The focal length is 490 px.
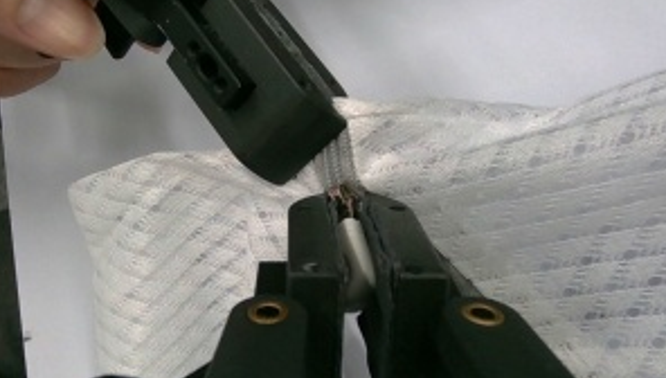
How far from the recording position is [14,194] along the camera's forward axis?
0.21 m

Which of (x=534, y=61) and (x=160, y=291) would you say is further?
(x=534, y=61)

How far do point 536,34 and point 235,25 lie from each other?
0.614ft

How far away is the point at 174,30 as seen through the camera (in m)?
0.12

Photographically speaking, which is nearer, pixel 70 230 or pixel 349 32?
pixel 70 230

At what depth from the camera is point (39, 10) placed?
117mm

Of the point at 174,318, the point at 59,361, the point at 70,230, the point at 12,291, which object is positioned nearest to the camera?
the point at 174,318

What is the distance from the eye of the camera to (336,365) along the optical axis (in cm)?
7.4

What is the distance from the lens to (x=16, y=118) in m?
0.24

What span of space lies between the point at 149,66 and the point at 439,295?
0.750 feet

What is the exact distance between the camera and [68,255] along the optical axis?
0.20m

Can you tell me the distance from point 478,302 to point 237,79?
0.261 feet

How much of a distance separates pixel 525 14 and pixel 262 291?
240mm

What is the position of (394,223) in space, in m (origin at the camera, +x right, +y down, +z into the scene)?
(0.011, 0.006, 0.091)

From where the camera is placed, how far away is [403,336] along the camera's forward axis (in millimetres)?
74

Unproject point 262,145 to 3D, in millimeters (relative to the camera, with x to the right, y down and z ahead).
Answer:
(-19, -12, 128)

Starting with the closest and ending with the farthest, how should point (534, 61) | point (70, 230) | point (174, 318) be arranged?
point (174, 318) → point (70, 230) → point (534, 61)

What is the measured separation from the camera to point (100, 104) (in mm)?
241

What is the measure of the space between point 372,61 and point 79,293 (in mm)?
172

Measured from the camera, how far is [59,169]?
219 millimetres

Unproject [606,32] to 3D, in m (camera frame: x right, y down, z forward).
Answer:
(0.136, -0.078, 0.255)

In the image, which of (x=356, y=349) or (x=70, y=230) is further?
(x=70, y=230)

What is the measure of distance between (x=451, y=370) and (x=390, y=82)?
194 mm
